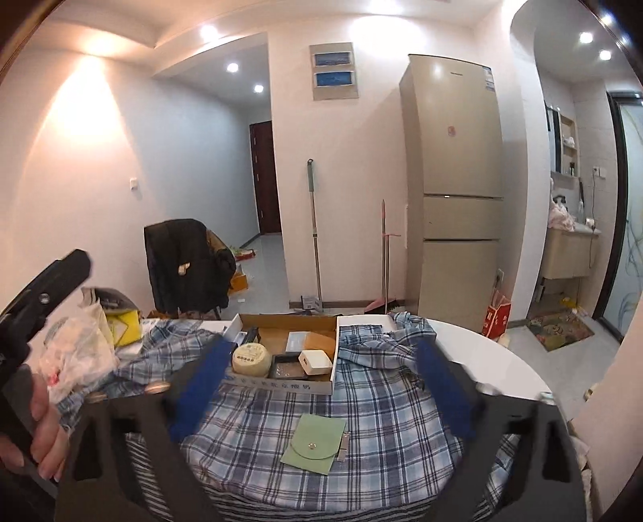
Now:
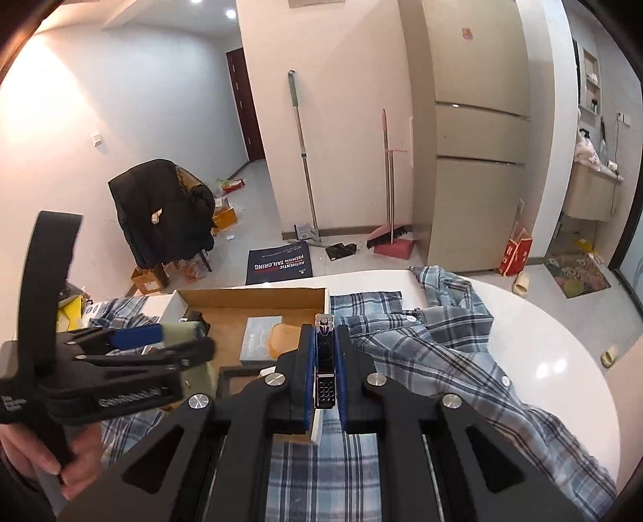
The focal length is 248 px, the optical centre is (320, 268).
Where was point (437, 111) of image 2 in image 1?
[424, 201]
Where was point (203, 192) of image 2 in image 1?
[228, 256]
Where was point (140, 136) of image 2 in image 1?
[170, 191]
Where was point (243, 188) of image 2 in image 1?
[254, 258]
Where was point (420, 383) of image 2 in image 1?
[389, 361]
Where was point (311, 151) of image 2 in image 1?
[321, 232]
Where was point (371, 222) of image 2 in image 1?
[367, 297]
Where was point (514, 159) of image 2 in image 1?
[490, 236]
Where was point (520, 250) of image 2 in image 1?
[500, 315]
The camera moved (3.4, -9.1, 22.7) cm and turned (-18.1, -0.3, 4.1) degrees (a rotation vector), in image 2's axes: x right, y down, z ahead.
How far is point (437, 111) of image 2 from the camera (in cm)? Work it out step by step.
Same point in image 1: (424, 201)
Lens distortion: too large to triangulate
Depth ≈ 78.5 cm
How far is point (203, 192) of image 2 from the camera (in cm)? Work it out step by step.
Same point in image 1: (228, 256)
Lens distortion: too large to triangulate
Depth ≈ 125.0 cm
